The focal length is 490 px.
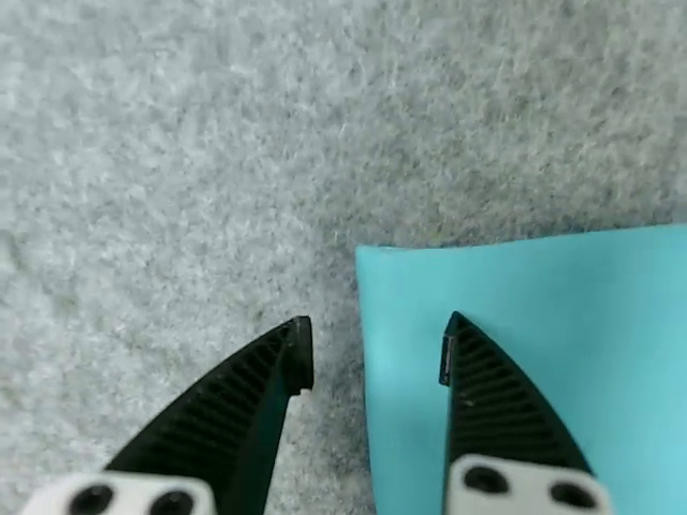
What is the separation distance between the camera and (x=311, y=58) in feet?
0.401

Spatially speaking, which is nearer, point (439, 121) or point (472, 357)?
point (472, 357)

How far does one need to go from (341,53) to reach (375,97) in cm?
1.4

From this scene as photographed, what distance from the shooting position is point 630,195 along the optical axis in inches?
5.41

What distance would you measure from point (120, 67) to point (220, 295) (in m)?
0.064

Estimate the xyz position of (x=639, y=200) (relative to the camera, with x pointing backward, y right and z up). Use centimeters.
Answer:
(-13.8, 8.7, 1.4)

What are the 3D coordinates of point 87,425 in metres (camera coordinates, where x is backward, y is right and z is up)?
(-0.147, -0.073, -0.052)

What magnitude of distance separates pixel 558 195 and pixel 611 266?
2.3cm

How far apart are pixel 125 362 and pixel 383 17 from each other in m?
0.118

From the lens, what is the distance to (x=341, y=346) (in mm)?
145

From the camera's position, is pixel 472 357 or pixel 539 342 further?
pixel 539 342

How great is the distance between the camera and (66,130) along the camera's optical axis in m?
0.125

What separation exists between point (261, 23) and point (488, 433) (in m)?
0.104

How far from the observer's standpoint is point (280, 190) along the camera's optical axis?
131 mm

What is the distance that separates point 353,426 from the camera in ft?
0.498

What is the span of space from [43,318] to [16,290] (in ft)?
0.034

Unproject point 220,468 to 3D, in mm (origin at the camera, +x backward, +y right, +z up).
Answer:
(-80, -18, -36)

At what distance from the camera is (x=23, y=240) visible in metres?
0.132

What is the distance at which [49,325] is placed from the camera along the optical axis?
0.455 feet

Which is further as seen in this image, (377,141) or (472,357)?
(377,141)

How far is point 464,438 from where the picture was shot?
85 millimetres
